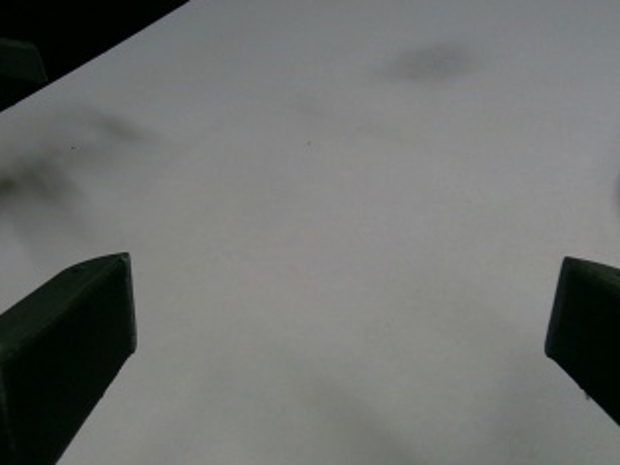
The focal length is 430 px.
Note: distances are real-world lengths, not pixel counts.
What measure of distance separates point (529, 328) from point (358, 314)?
68 mm

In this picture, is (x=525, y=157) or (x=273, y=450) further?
(x=525, y=157)

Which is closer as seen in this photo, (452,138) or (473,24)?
(452,138)

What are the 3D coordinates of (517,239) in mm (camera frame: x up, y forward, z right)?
(-3, 198, 94)

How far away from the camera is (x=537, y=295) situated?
17.8 centimetres

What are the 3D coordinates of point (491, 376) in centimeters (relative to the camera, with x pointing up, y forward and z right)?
(-5.4, 16.2, 6.8)

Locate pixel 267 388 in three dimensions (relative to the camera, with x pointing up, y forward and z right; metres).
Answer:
(-0.066, 0.182, -0.018)

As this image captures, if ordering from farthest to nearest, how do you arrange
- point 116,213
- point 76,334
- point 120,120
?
point 120,120 > point 116,213 > point 76,334

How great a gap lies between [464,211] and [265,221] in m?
0.108

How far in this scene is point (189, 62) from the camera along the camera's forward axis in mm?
432

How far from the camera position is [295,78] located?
351 millimetres

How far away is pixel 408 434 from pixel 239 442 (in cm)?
6.6

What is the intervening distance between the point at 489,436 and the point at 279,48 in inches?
13.99

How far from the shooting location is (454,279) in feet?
0.634

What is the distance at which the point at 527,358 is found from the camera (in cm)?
16.3

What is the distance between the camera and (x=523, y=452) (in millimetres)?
144

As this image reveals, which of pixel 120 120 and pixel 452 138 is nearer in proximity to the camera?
pixel 452 138

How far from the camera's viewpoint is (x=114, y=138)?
36.8 cm

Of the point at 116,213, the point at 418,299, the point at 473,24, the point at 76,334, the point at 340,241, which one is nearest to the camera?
the point at 76,334

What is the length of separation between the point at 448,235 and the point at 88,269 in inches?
6.65

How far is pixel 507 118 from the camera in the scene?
25.3cm

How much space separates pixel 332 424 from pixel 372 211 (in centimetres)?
11.1

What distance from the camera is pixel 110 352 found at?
0.078 meters
